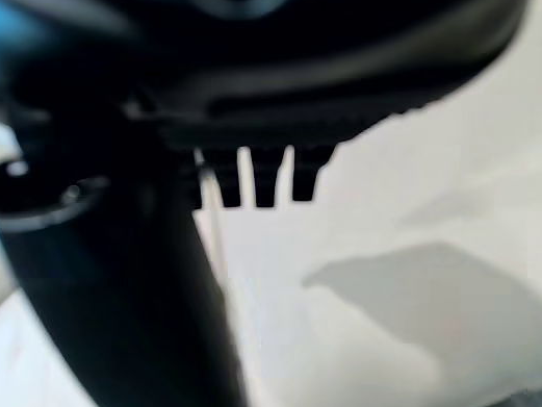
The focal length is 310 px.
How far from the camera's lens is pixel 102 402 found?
73 millimetres

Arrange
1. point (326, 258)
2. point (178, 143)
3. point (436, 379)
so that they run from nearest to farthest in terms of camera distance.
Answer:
point (178, 143)
point (436, 379)
point (326, 258)

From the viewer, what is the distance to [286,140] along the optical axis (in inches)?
2.91

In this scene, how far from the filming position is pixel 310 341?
0.814 feet

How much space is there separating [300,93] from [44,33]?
4.1 cm

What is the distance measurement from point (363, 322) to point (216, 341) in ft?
0.56

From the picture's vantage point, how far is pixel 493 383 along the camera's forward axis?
7.30 inches

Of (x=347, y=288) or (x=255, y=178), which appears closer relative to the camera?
(x=255, y=178)

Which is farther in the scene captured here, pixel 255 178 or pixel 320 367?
pixel 320 367

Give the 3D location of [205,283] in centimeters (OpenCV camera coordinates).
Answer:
(-1.6, 2.0, 7.6)

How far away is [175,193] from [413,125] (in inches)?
8.92

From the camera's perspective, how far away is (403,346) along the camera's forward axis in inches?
8.12

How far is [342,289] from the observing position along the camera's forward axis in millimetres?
241

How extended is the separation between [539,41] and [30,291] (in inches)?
11.19

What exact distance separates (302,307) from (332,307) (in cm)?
2.9

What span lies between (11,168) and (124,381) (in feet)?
0.17

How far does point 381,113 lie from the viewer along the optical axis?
65 mm

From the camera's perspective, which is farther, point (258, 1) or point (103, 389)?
point (103, 389)

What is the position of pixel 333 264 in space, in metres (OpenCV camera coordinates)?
(0.050, 0.049, 0.254)

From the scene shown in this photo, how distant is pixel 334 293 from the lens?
246 millimetres

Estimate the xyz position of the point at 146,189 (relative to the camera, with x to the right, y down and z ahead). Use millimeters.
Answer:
(-24, -3, 60)

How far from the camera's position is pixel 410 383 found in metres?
0.21

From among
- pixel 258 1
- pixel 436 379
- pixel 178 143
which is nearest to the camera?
pixel 258 1
